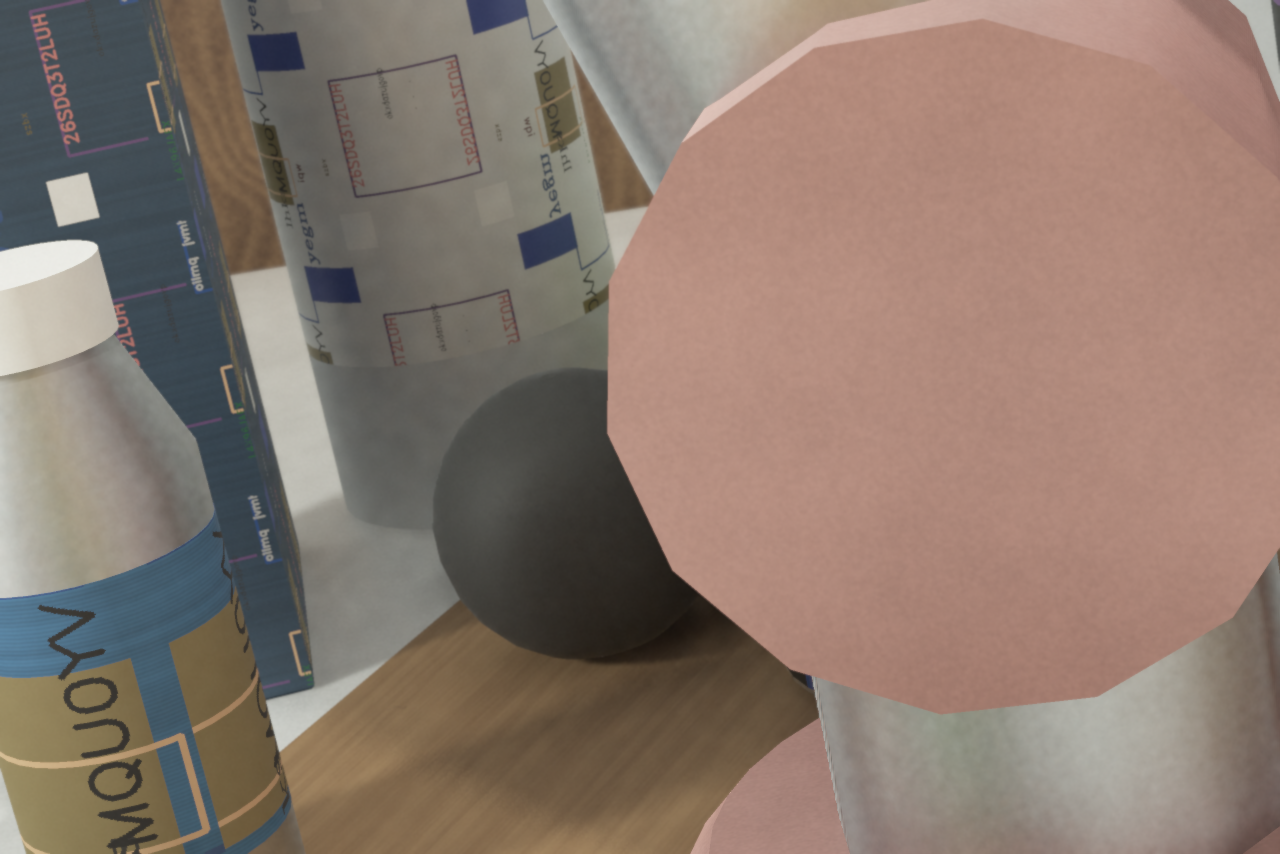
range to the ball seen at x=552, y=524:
48.6 cm.
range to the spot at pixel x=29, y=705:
41.5 cm.
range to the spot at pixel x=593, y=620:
49.4 cm.
